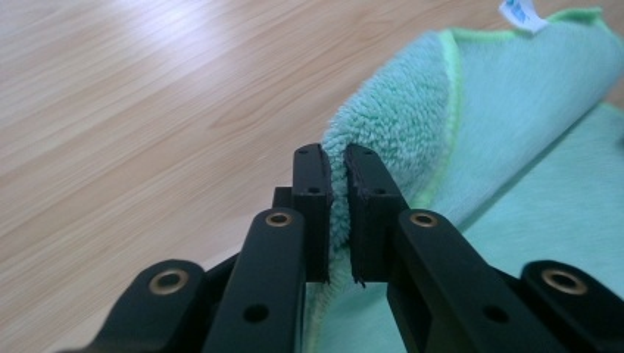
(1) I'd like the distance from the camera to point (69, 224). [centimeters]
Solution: 16.4 centimeters
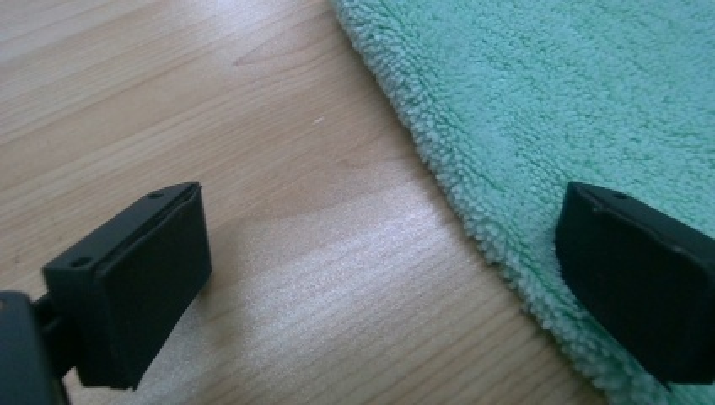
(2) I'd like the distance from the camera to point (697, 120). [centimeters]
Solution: 10.7 centimeters
